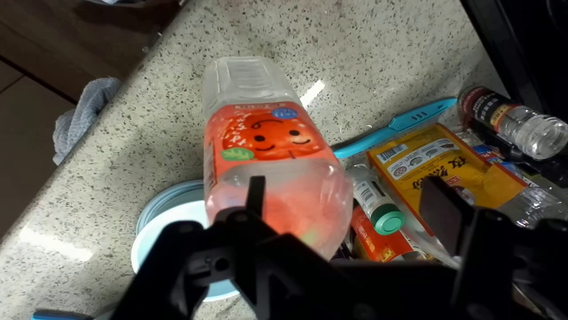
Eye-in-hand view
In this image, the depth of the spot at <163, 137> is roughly 40.9 centimeters.
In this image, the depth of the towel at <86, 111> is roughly 44.4 centimeters.
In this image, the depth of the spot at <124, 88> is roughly 37.2 centimeters.
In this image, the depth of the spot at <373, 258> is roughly 46.6 centimeters.
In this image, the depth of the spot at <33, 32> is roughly 102.6 centimeters.
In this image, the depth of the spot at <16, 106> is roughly 88.6 centimeters.
